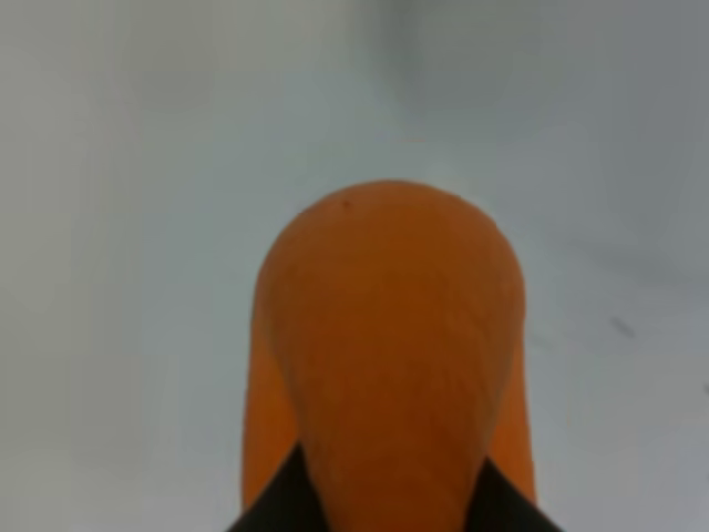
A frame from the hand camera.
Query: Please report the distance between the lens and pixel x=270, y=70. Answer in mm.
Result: 232
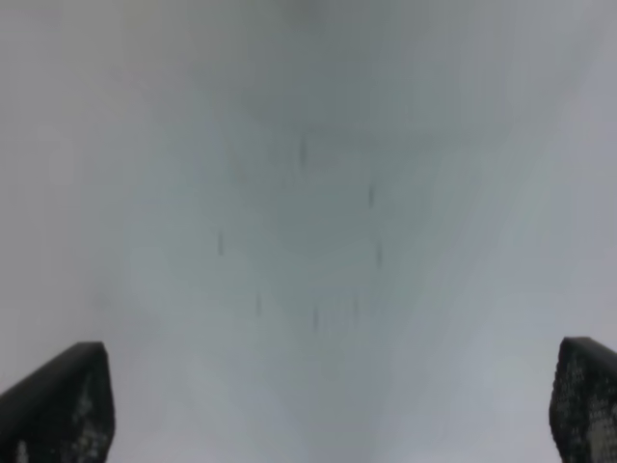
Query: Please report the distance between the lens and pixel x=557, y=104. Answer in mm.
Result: 256
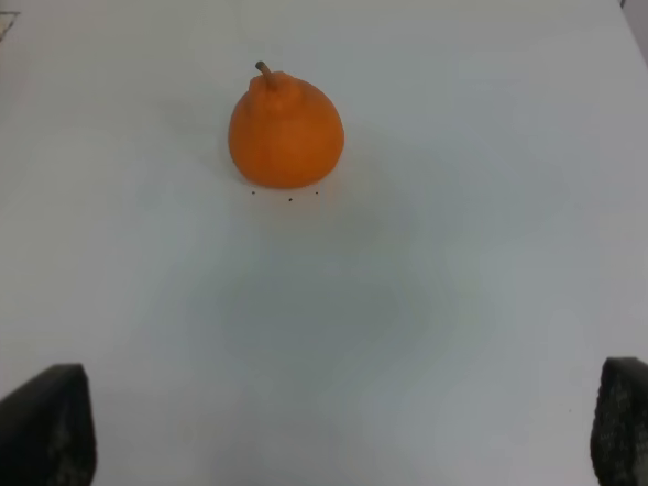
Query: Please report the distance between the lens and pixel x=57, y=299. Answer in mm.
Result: 443
